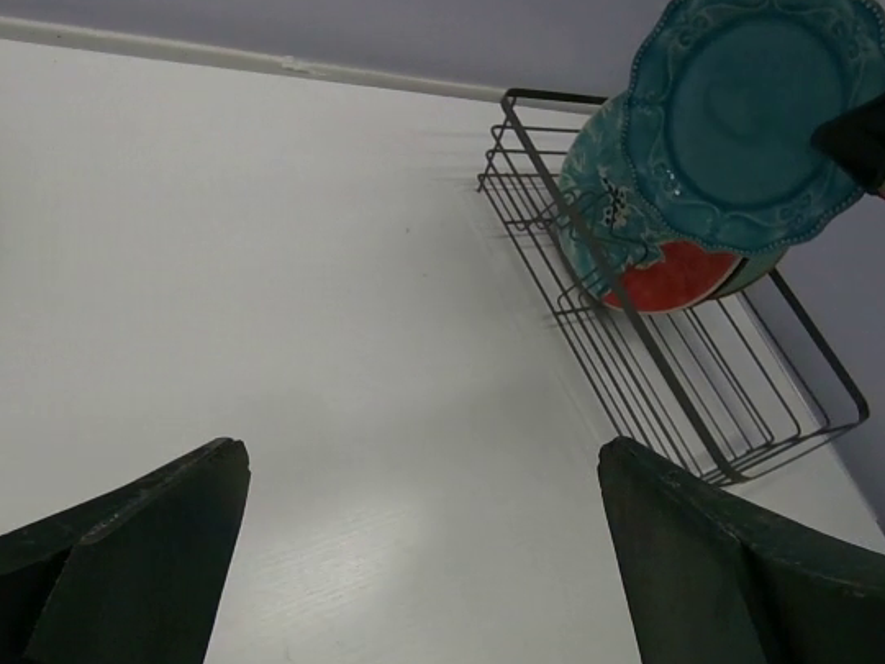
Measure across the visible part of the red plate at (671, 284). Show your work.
Physical size ≈ 6.4 cm
Edge pixels: (666, 243), (698, 302)
Size in pixels = √((698 − 666)² + (302 − 243)²) = 67 px
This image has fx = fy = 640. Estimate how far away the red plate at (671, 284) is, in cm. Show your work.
Distance from the camera = focal length × physical size / size in pixels = 640 × 6.4 / 67 = 61.1 cm
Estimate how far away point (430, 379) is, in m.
0.520
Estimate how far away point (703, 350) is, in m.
0.720
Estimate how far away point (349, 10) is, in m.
0.632
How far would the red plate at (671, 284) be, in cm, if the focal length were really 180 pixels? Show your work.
Distance from the camera = focal length × physical size / size in pixels = 180 × 6.4 / 67 = 17.2 cm
